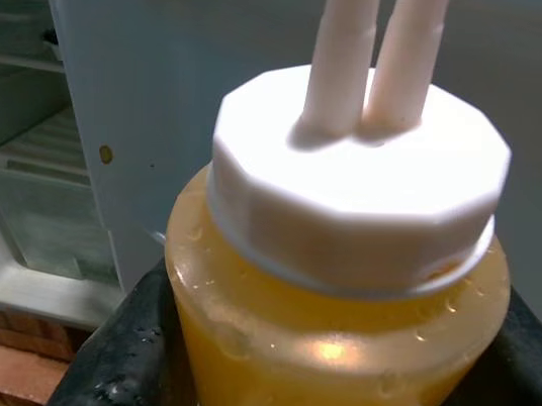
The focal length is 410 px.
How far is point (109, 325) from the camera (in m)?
0.063
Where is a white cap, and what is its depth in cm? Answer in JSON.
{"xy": [351, 215], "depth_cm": 5.2}
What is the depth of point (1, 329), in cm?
80.1
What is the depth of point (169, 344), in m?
0.063
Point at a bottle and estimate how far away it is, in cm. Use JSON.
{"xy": [303, 311], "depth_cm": 5.6}
